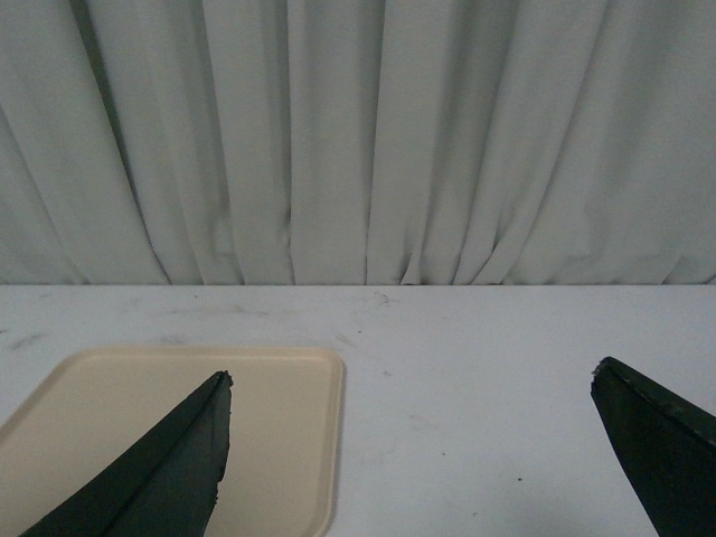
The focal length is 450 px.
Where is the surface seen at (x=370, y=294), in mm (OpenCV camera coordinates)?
(17, 29, 615)

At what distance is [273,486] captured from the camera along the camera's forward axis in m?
0.361

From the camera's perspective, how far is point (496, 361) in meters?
0.496

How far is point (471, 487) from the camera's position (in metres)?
0.363

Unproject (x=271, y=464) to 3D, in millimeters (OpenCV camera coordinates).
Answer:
(-75, 163, 379)

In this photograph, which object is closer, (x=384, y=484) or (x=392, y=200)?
(x=384, y=484)

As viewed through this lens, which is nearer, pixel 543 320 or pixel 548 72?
pixel 548 72

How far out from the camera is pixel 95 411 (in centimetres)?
43.6

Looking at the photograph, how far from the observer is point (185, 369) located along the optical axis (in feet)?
1.590

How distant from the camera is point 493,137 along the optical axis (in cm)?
48.6

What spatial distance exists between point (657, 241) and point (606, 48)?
26.6cm

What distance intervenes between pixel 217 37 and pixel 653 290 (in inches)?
25.13

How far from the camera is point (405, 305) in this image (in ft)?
1.944

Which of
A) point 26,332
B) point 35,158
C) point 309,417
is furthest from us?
point 26,332

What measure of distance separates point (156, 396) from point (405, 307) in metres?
0.313

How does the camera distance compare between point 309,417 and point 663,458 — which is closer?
point 663,458

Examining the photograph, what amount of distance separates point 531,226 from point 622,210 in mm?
110

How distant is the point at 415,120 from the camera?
47.3 cm

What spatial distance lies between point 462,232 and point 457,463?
29.2cm

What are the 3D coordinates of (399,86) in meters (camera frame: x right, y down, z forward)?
(0.042, -0.191, 0.454)

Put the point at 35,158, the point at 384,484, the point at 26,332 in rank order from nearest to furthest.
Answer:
1. the point at 384,484
2. the point at 35,158
3. the point at 26,332

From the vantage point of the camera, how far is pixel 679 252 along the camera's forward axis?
0.587 m

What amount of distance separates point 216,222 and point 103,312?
7.72 inches
